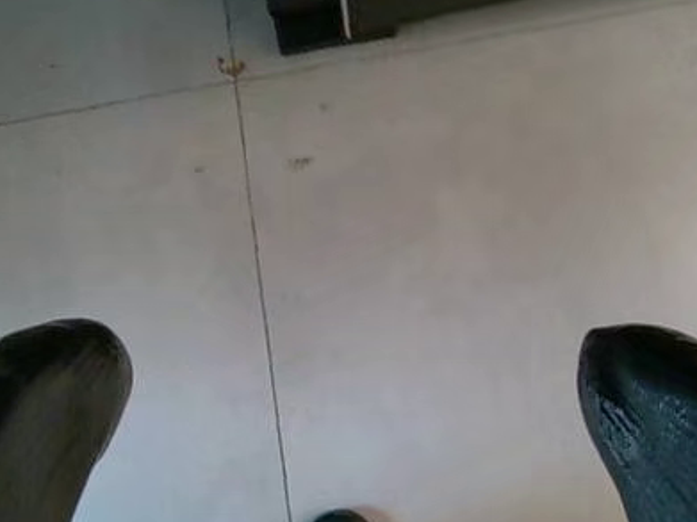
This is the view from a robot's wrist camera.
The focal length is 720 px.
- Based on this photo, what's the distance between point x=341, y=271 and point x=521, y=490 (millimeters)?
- Best guess: 249 mm.
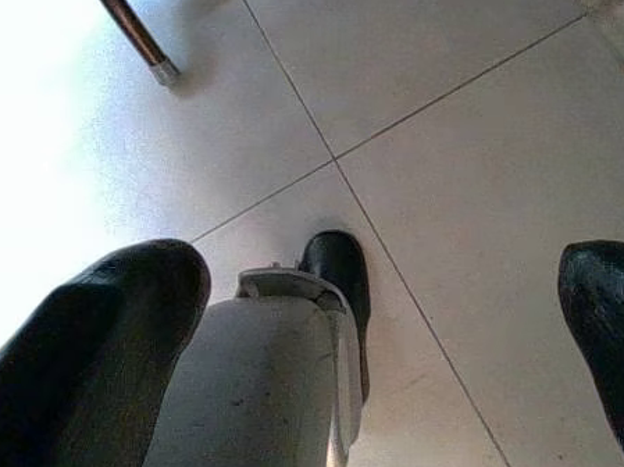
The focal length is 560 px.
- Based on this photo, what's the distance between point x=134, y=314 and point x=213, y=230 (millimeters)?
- Best guess: 575 mm.
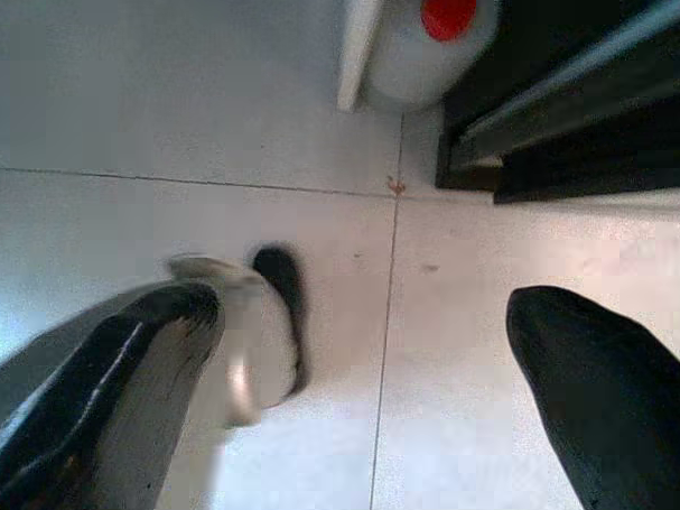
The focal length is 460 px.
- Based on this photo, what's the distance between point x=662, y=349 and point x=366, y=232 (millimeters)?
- Best guess: 564 mm.
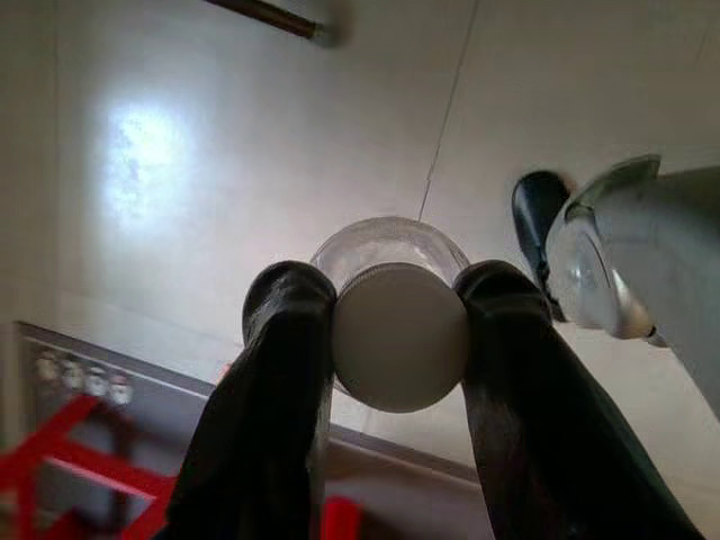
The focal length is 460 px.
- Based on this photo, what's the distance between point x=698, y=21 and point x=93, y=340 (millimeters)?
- Best guess: 1025 mm.
